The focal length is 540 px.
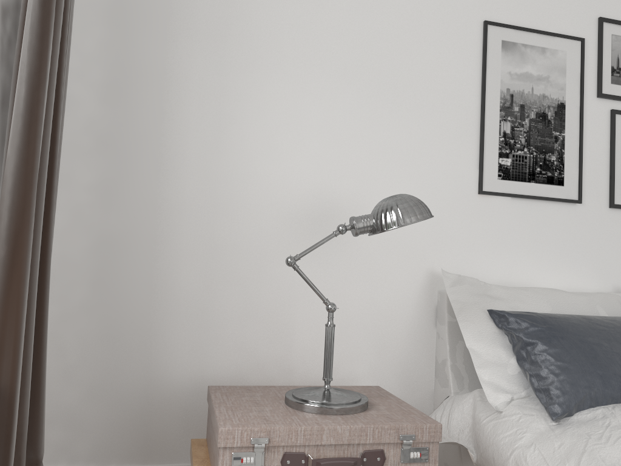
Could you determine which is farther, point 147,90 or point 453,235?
point 453,235

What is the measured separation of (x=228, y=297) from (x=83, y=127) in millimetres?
859

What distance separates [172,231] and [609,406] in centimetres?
165

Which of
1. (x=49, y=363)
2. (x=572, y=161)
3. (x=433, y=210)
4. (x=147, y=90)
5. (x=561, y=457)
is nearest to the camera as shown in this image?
(x=561, y=457)

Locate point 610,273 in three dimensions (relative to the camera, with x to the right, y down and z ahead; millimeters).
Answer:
(1450, 198, 2595)

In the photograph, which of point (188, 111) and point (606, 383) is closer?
point (606, 383)

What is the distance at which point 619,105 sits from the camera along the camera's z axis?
8.73 feet

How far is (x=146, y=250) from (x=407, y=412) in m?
1.13

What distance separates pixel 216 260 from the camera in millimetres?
2147

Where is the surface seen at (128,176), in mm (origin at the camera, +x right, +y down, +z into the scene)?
(-703, -220, 2083)

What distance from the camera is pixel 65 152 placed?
2.03 m

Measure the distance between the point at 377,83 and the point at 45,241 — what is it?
1.50 meters

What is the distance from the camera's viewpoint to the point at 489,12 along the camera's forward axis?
8.24ft

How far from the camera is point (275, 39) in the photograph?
2255 millimetres

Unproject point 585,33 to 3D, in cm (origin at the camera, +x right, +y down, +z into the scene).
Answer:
(135, -98, 264)

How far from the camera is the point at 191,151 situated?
7.05 feet

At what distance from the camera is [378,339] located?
2.29 meters

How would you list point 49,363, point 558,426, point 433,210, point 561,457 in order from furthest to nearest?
point 433,210, point 49,363, point 558,426, point 561,457

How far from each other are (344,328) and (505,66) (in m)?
1.43

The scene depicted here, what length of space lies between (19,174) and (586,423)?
5.79 feet

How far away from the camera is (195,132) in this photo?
7.06 ft

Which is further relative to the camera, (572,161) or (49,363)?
(572,161)

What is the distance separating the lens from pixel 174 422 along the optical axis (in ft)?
6.80
